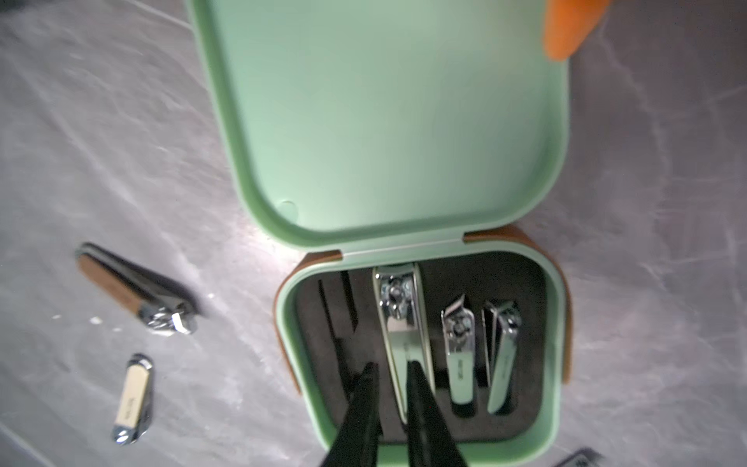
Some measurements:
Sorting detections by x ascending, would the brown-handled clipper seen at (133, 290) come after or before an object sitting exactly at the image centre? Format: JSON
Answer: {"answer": "before"}
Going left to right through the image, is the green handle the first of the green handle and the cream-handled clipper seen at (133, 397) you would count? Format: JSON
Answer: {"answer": "no"}
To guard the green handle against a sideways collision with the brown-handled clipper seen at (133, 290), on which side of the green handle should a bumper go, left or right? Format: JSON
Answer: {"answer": "left"}
